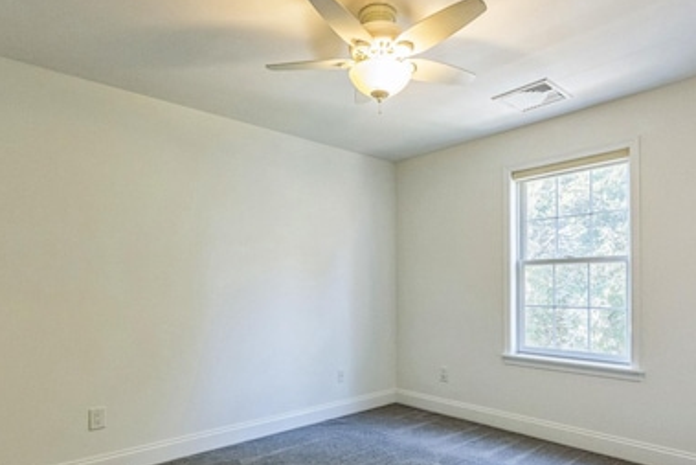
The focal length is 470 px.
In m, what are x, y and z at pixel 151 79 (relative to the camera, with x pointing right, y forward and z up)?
(-1.18, 3.04, 0.90)

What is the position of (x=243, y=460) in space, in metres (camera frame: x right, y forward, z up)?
(-0.70, 3.06, -1.54)

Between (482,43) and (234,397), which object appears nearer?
(482,43)

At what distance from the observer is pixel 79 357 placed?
285 cm

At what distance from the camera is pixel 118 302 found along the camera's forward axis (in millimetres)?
3031

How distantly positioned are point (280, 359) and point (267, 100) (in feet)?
6.41

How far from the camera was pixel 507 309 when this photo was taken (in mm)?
3723

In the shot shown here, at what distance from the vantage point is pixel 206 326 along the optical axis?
3385 millimetres

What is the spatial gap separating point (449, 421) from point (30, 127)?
11.8 ft

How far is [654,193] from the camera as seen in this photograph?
296cm

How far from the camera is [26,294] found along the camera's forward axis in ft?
8.96

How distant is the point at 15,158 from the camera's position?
9.12 ft

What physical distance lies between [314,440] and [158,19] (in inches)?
112

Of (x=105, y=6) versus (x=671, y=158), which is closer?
(x=105, y=6)

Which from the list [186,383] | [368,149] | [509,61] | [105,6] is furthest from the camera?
[368,149]

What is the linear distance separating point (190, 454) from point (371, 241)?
2382mm

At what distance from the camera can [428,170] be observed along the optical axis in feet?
14.7

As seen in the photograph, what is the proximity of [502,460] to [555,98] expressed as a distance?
2445 millimetres

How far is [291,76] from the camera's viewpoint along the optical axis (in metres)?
2.92

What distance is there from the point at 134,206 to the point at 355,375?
2.34 meters

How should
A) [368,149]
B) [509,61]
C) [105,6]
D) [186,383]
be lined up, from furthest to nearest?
[368,149], [186,383], [509,61], [105,6]

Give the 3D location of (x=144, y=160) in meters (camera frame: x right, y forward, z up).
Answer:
(-1.33, 3.23, 0.45)

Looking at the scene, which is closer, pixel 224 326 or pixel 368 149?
pixel 224 326
